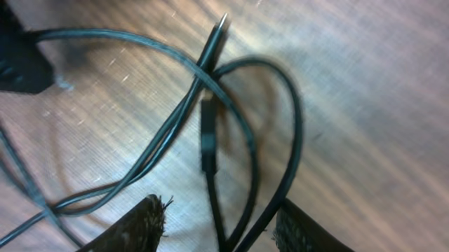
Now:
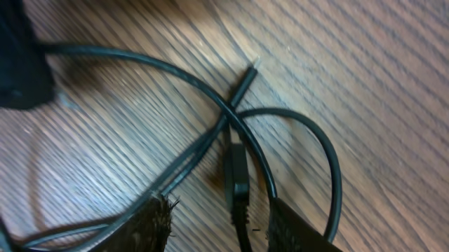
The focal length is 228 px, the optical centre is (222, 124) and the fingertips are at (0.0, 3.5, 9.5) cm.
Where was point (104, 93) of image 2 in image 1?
[98, 74]
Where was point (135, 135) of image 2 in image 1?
[130, 107]
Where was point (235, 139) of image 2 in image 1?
[206, 97]
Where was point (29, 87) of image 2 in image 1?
[27, 73]
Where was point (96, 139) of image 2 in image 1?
[98, 115]
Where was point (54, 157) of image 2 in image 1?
[68, 134]
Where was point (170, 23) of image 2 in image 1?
[144, 0]
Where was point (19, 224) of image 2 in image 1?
[52, 190]
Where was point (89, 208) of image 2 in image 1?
[100, 175]
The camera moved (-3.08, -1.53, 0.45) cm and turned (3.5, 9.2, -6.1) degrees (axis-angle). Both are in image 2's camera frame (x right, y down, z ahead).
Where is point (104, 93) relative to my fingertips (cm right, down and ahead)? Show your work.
In image 1: (98, 74)
Lens distortion: small
Corrected for the turn = (98, 74) rotated by (-3.5, -9.2, 6.1) degrees = (54, 68)
Parallax in x = 54 - 104 = -50 px
Pixels from centre = 54 - 222 = -168 px
Depth = (focal length × move right - pixels from centre × move ahead) / parallax = (228 × (-3.08) - (-168) × 0.45) / (-50) = (-702.24 - (-75.6)) / (-50) = -626.64 / (-50) = 12.5 cm
Right of the camera = (x - centre x) × depth / focal length = (104 - 222) × 12.5 / 228 = -6.5 cm
Down from the camera = (y - centre y) × depth / focal length = (93 - 124) × 12.5 / 228 = -1.7 cm
From the fingertips = (right, down, depth) - fingertips = (-6.5, -1.7, 12.5) - (0.0, 3.5, 9.5) = (-6.5, -5.2, 3.0) cm
If I closed now, would that point be between the fingertips? no
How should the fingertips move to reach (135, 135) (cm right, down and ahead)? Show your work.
In image 1: (130, 107)
Lens distortion: small
Corrected for the turn = (130, 107) rotated by (-3.5, -9.2, 6.1) degrees = (86, 108)
Parallax in x = 86 - 135 = -49 px
Pixels from centre = 86 - 222 = -136 px
Depth = (focal length × move right - pixels from centre × move ahead) / parallax = (228 × (-3.08) - (-136) × 0.45) / (-49) = (-702.24 - (-61.2)) / (-49) = -641.04 / (-49) = 13.1 cm
Right of the camera = (x - centre x) × depth / focal length = (135 - 222) × 13.1 / 228 = -5.0 cm
Down from the camera = (y - centre y) × depth / focal length = (135 - 124) × 13.1 / 228 = 0.6 cm
From the fingertips = (right, down, depth) - fingertips = (-5.0, 0.6, 13.1) - (0.0, 3.5, 9.5) = (-5.0, -2.9, 3.6) cm
If I closed now, would that point be between the fingertips? no
